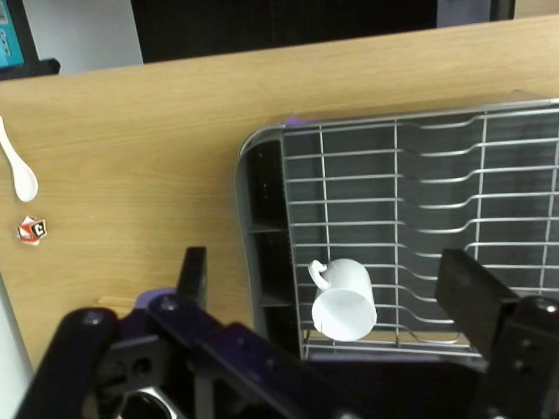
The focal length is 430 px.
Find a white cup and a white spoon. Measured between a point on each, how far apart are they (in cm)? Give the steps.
White cup: at (345, 315), depth ≈ 50.8 cm
White spoon: at (24, 178), depth ≈ 67.6 cm
Difference across the image ≈ 50.0 cm
Depth difference = 67.6 - 50.8 = 16.8 cm
Distance = sqrt(difference across the image^2 + depth difference^2) = sqrt(50.0^2 + 16.8^2) = 52.7 cm
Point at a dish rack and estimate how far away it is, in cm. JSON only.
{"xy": [482, 179], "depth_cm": 49.6}
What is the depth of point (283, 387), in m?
0.08
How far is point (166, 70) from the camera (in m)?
0.57
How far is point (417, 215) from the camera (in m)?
0.54
